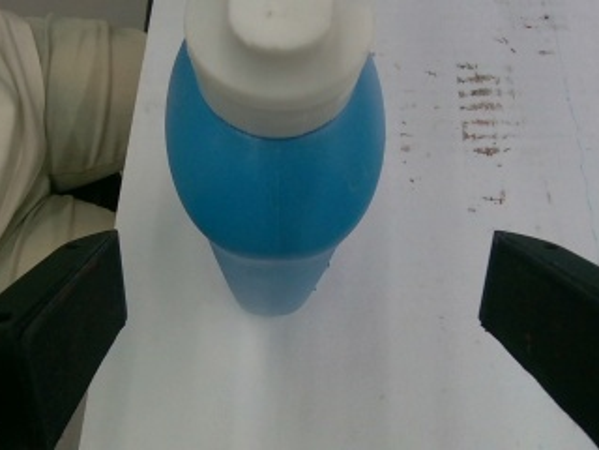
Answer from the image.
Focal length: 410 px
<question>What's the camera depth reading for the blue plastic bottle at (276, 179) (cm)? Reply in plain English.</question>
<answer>8.1 cm or so.</answer>
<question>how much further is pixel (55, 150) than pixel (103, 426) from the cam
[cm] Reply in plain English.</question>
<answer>Approximately 18.3 cm.</answer>
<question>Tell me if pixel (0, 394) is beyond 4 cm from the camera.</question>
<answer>Yes.</answer>
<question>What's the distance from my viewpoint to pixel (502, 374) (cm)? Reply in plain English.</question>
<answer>Roughly 23.8 cm from the viewpoint.</answer>
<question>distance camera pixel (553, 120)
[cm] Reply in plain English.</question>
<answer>Approximately 29.1 cm.</answer>
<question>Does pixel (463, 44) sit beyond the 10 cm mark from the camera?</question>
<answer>Yes.</answer>
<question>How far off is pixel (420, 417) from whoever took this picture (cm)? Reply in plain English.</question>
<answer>Around 22.7 cm.</answer>
